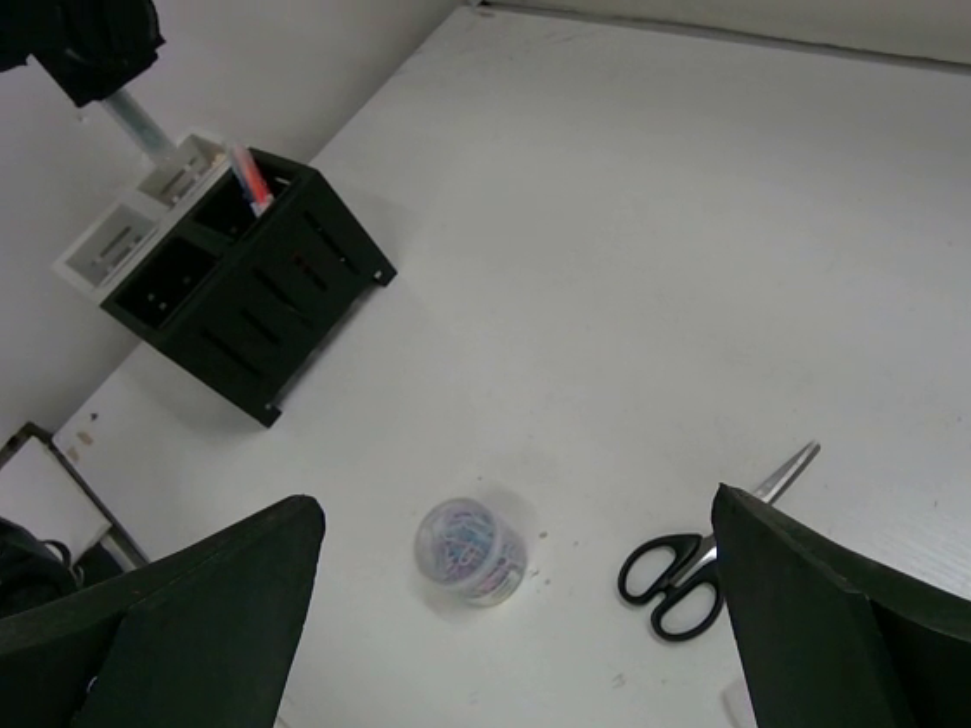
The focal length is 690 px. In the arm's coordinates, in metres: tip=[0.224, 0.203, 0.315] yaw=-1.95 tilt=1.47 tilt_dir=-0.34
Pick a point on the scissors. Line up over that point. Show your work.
Scissors: pixel (693, 569)
Spot straight below the gripper: (703, 724)
Gap right in the picture: about 0.007 m
Gap up in the picture: about 0.087 m
Picture right, in the arm's axes = (cos(yaw), sin(yaw)) = (cos(-1.95), sin(-1.95)) = (-0.370, -0.929)
Picture up, in the arm's axes = (-sin(yaw), cos(yaw)) = (0.929, -0.370)
Move = gap right * picture right + gap up * picture up = 0.007 * (-0.370, -0.929) + 0.087 * (0.929, -0.370) = (0.078, -0.039) m
Target = tip + move = (0.224, 0.203) + (0.078, -0.039) = (0.302, 0.164) m
Distance to move = sqrt(0.078^2 + (-0.039)^2) = 0.087 m
Lined up already (within 0.02 m)? 0.087 >= 0.02, so no
